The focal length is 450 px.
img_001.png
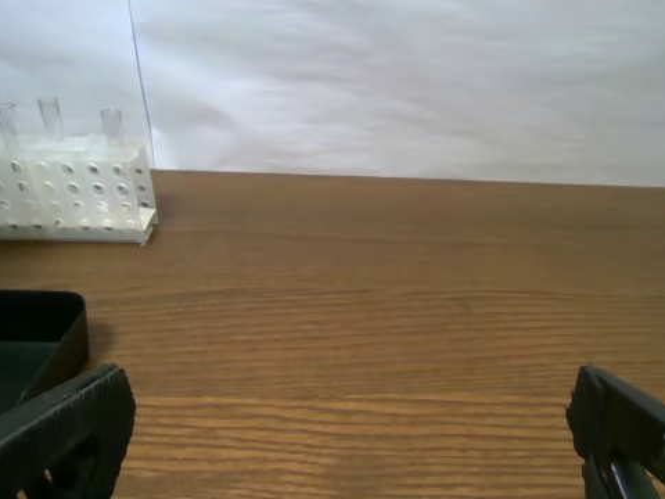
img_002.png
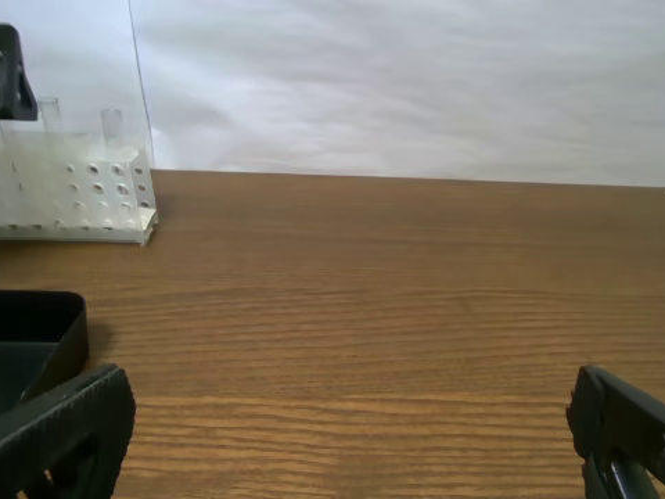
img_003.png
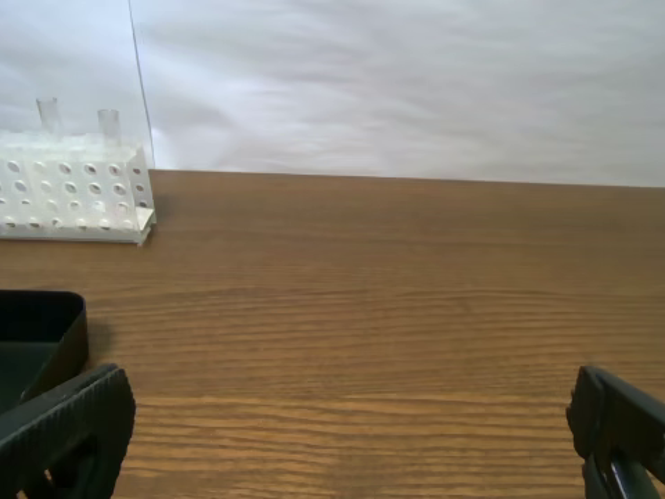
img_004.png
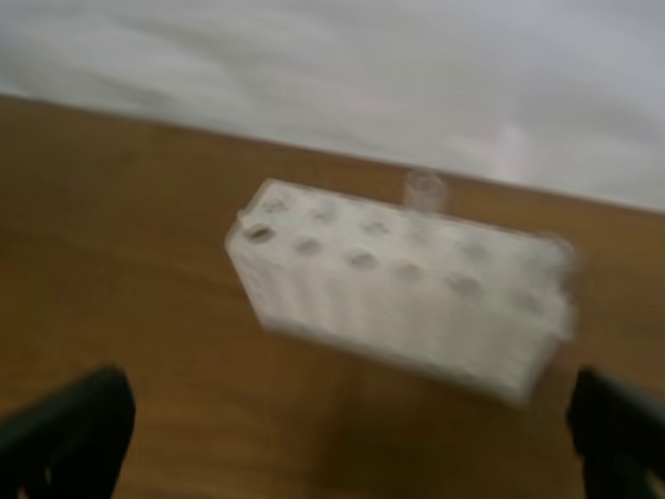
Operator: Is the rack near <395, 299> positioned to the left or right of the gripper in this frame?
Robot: right
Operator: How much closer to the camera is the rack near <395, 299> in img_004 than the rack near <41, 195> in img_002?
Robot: 17.0 centimetres
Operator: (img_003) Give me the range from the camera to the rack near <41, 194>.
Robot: 42.2 centimetres
